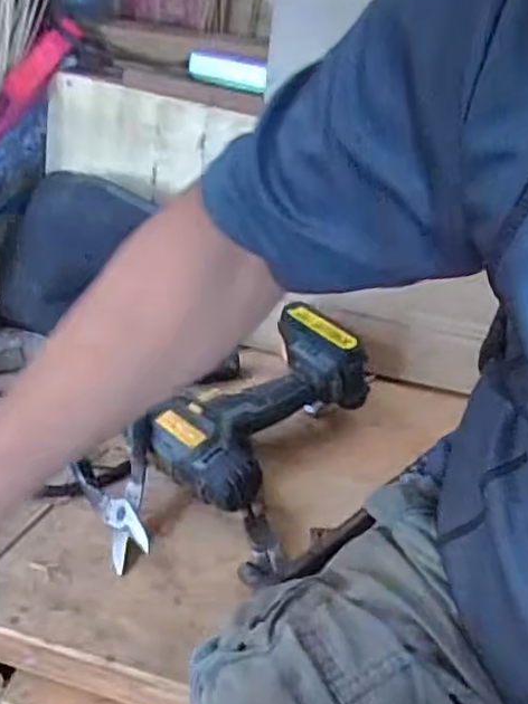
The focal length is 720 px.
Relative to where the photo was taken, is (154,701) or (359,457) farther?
(359,457)

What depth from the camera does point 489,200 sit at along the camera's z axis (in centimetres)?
23.1

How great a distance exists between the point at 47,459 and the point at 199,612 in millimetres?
247

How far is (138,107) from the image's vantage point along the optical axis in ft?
2.48

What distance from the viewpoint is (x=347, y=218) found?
29.9 centimetres

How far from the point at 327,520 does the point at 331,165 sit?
40.1 cm

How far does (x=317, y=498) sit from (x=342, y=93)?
424 mm

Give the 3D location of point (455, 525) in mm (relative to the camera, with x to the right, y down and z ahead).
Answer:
(99, 90, 370)

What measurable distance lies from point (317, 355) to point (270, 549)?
181mm

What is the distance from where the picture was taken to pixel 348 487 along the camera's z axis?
654 millimetres

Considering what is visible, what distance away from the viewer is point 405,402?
74.5 cm

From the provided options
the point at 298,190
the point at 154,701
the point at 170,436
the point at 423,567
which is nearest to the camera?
the point at 298,190

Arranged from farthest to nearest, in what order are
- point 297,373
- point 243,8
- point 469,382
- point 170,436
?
point 243,8 → point 469,382 → point 297,373 → point 170,436

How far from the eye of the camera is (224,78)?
747 mm

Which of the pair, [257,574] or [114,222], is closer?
[257,574]

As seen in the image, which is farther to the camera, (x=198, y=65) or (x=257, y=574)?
(x=198, y=65)

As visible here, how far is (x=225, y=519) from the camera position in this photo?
1.974 feet

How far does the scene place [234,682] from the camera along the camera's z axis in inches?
14.45

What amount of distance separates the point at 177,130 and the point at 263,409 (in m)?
0.32

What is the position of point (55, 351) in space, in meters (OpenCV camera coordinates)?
(-0.101, 0.000, 0.346)

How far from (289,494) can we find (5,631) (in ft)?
0.83

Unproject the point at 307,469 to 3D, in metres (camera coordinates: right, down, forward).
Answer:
(0.040, 0.109, 0.662)

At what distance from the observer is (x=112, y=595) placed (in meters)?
0.56
